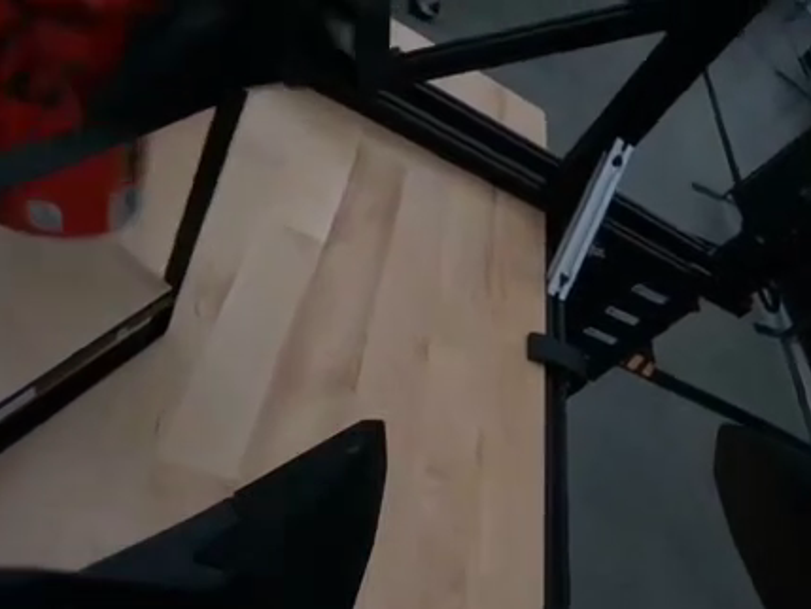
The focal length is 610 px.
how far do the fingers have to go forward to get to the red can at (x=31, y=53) 0.112 meters
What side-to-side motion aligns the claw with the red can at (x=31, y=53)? 0.157 meters to the left
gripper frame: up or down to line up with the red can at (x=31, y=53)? up
